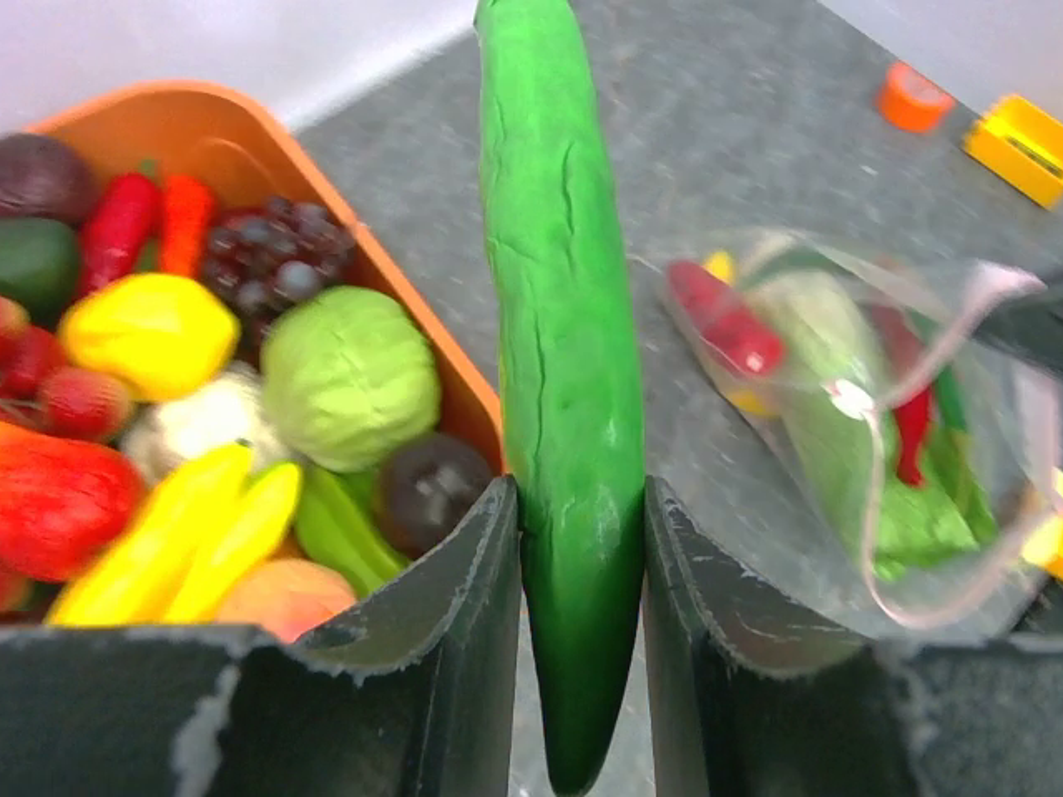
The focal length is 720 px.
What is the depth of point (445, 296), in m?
0.589
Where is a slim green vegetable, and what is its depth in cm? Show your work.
Pixel: (572, 391)
Opposite edges: (501, 400), (640, 387)
Span in the image = √((640 − 501)² + (400 − 387)²) = 140 px
Real span ≈ 2.8 cm
Distance from the camera = focal length × real span ÷ span in the image = 720 × 2.8 ÷ 140 = 14.4 cm
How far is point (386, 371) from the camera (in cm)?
35.7
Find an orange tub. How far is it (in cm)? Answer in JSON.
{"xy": [181, 123], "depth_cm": 46.0}
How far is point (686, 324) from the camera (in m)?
0.531
